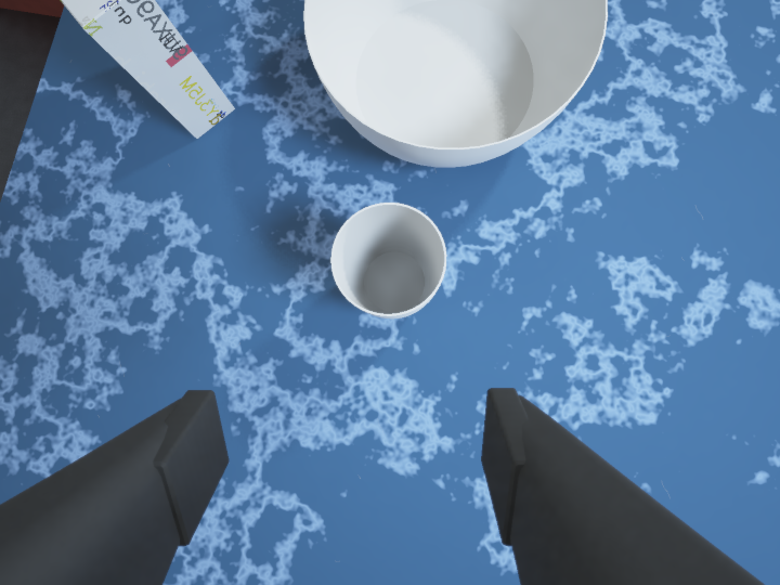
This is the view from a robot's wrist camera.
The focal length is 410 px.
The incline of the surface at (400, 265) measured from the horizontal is 0 deg.
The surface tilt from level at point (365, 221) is 89 deg.
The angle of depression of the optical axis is 82 deg.
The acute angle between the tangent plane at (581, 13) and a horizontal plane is 78 deg.
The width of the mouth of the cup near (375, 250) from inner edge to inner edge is 6.3 centimetres.
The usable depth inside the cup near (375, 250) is 8.7 centimetres.
